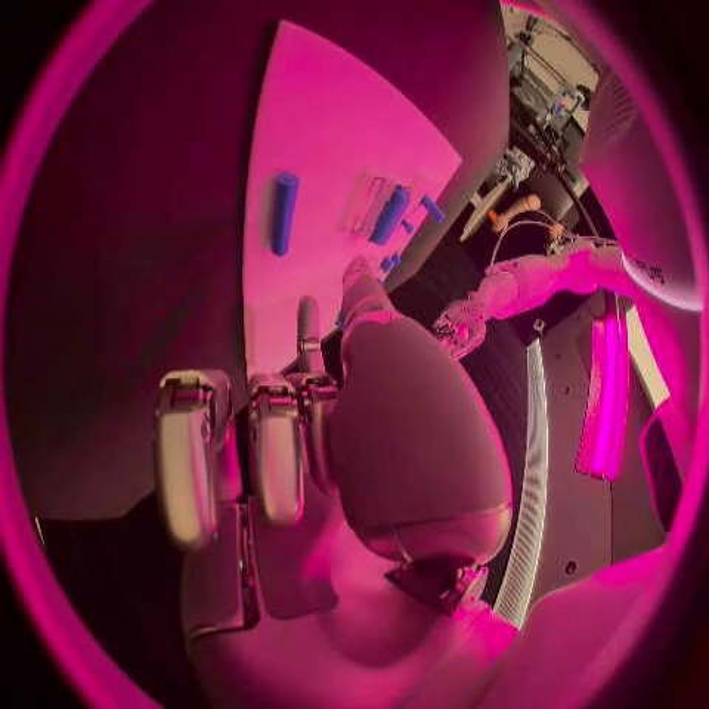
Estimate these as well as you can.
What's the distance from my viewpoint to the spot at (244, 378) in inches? Looking through the camera, the spot at (244, 378) is about 10.7 in away.
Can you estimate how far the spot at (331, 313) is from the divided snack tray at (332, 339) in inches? This photo doesn't show any divided snack tray.
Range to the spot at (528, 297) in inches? The spot at (528, 297) has a depth from the camera of 14.1 in.
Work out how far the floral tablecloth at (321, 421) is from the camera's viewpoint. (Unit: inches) I don't see any floral tablecloth in this image.
